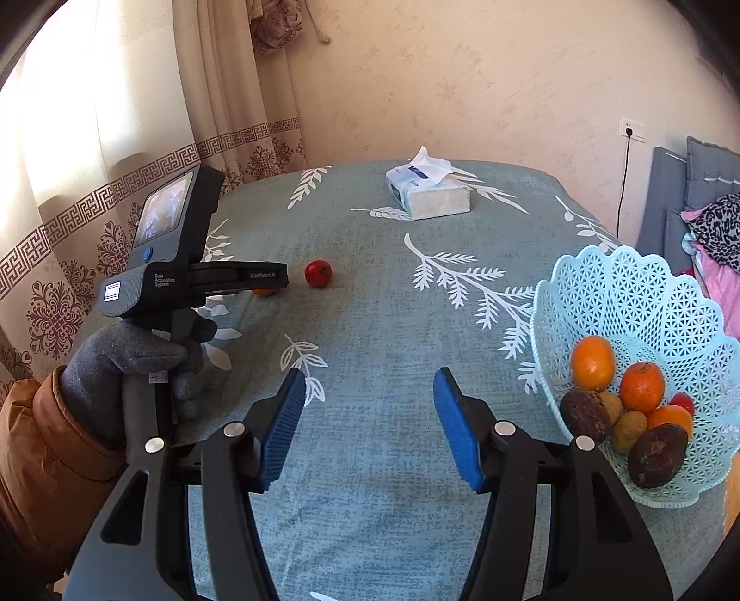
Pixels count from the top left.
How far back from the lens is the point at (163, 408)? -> 147mm
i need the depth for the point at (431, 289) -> 263mm
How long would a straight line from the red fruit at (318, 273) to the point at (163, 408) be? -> 190mm
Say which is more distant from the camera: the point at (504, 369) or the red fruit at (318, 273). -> the red fruit at (318, 273)
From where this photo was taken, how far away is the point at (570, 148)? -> 845mm
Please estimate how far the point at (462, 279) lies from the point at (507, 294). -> 47mm
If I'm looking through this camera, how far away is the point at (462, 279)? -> 268mm
